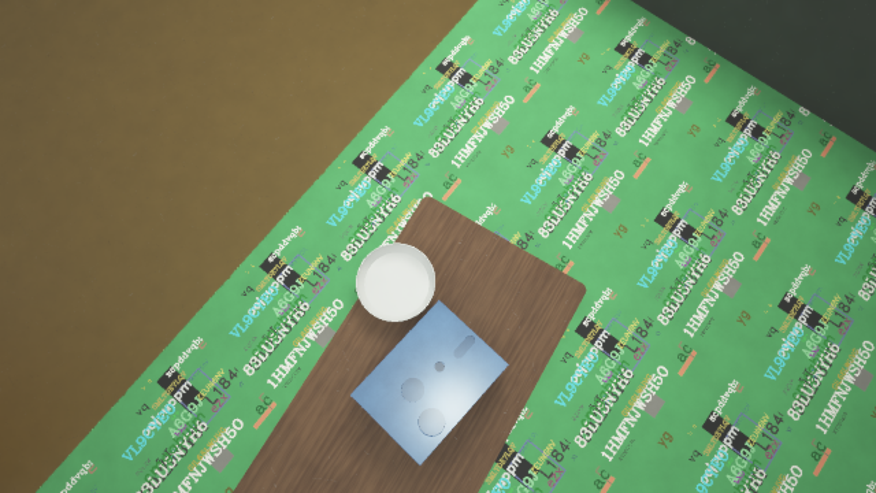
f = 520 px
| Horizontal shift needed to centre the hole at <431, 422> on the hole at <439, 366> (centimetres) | 7 |
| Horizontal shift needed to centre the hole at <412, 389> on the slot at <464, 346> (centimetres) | 9 |
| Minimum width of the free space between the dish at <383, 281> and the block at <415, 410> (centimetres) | 1 |
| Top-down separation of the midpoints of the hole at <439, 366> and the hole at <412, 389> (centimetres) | 5 |
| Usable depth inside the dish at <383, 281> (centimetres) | 2 |
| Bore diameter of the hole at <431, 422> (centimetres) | 4 |
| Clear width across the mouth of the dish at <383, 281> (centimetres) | 12 |
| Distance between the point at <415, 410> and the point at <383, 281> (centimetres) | 20 |
